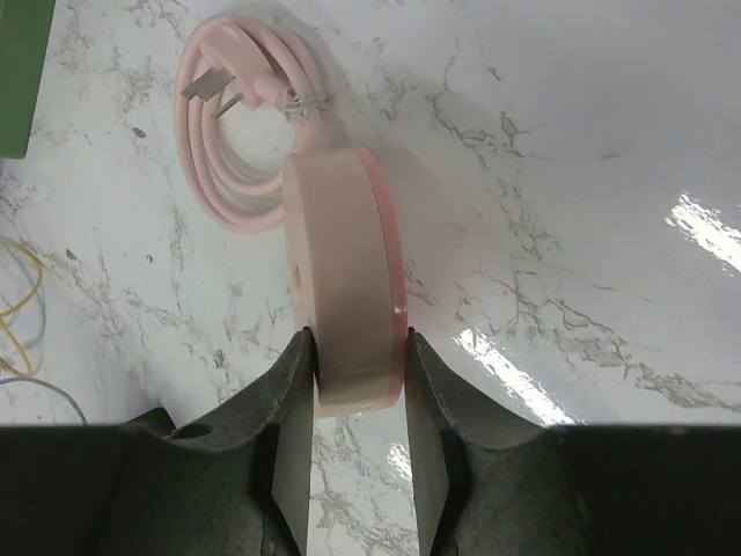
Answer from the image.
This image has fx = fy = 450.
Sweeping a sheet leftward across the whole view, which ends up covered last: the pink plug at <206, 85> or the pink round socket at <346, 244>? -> The pink plug
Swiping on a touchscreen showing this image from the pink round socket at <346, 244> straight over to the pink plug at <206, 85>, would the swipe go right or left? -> Left
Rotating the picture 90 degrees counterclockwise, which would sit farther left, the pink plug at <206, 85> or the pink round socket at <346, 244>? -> The pink plug
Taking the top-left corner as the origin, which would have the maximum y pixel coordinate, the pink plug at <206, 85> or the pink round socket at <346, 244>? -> The pink round socket
